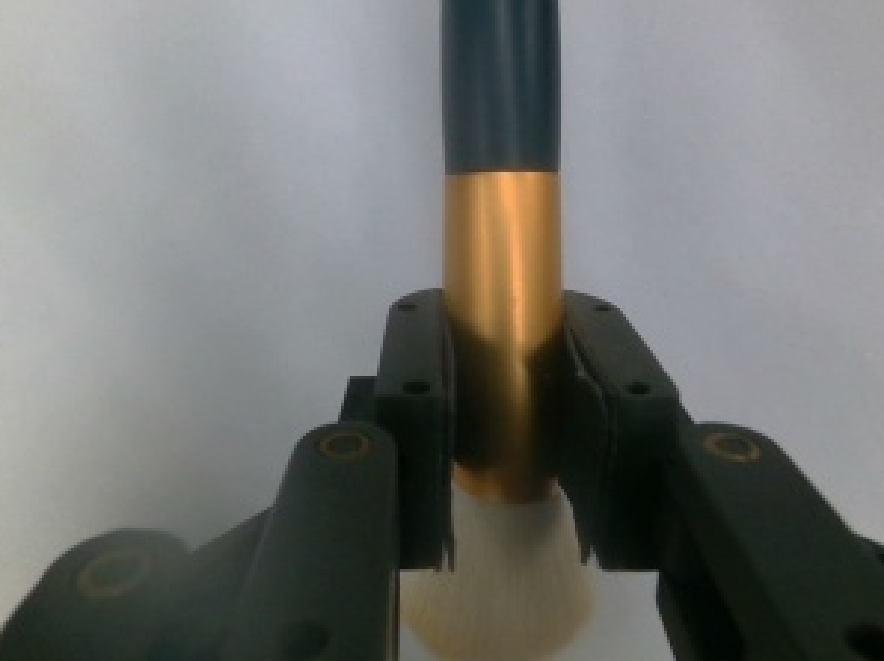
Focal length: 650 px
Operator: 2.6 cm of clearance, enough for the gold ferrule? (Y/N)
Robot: Y
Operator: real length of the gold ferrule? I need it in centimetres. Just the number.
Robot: 4.1
